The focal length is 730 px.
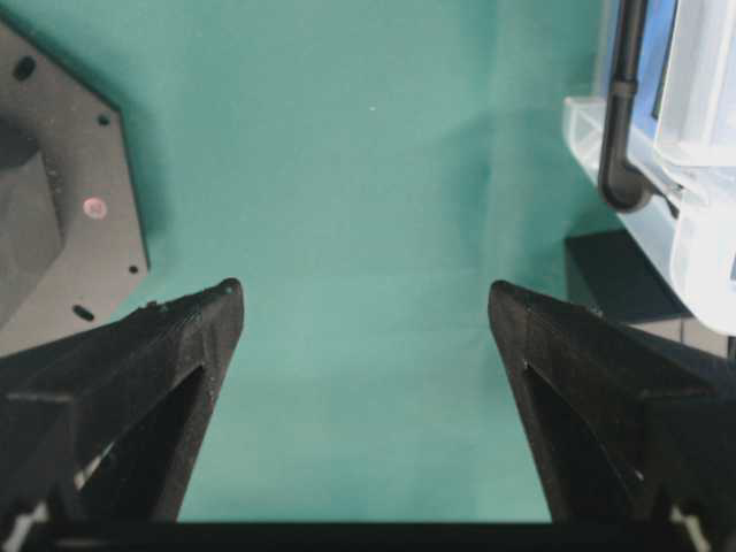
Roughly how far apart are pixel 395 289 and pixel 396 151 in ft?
0.259

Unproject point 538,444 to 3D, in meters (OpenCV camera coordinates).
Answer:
(0.033, 0.032, 0.134)

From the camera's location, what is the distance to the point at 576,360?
112 millimetres

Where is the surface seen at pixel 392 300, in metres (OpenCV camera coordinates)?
(0.020, 0.017, 0.404)

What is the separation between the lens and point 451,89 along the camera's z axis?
0.349 m

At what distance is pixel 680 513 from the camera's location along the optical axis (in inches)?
3.37

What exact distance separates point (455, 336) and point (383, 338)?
41 millimetres

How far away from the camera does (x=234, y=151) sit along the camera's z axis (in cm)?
36.1

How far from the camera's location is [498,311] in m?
0.157

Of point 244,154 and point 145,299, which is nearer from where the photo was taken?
point 244,154

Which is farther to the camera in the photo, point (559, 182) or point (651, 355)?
point (559, 182)

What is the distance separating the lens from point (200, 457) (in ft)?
1.497

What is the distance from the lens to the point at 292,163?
0.365 m

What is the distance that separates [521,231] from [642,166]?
0.433 ft

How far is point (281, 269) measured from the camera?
393mm

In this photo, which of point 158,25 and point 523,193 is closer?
point 158,25

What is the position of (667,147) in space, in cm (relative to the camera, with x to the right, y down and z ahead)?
(9.0, -3.5, 21.1)

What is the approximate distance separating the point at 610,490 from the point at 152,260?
1.013 feet

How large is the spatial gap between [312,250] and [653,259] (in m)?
0.181

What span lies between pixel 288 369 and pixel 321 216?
0.100 meters

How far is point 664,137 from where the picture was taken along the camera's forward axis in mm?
211

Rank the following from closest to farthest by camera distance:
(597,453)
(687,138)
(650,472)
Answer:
(650,472)
(597,453)
(687,138)

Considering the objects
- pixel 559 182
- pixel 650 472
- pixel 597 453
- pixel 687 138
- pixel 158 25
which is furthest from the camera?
pixel 559 182
